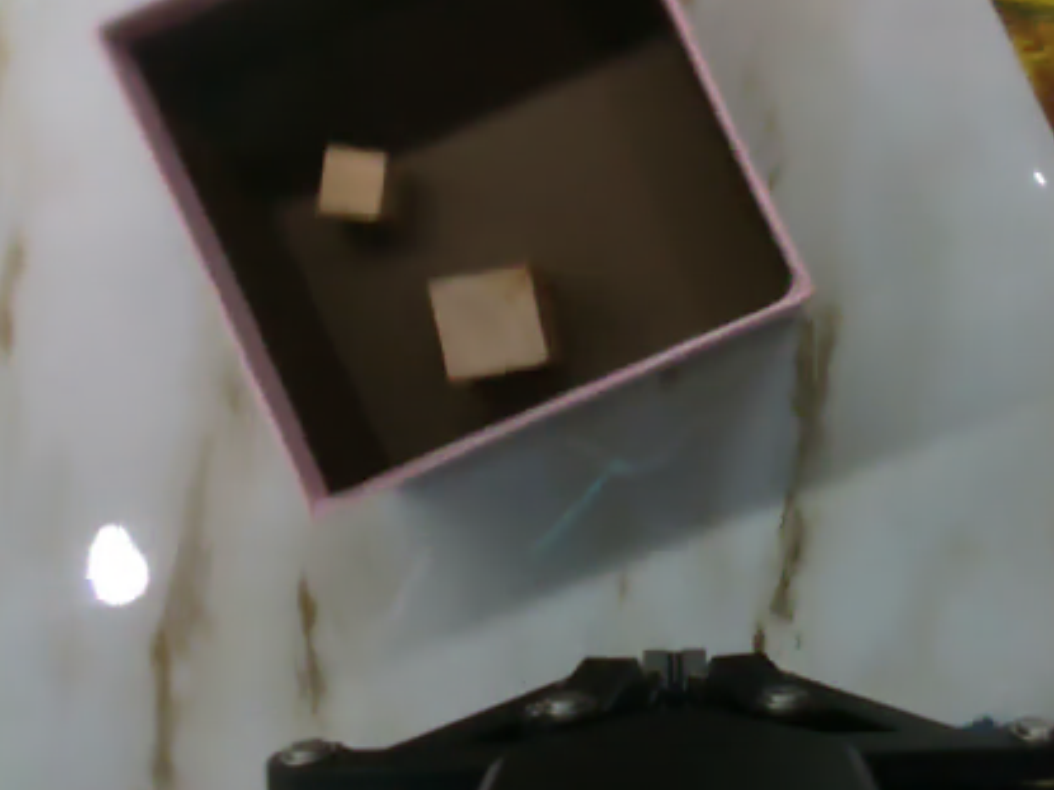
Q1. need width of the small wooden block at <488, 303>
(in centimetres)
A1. 3.2 cm

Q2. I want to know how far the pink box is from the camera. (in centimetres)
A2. 36.7 cm

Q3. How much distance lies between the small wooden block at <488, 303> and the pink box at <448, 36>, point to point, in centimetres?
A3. 9.3 cm

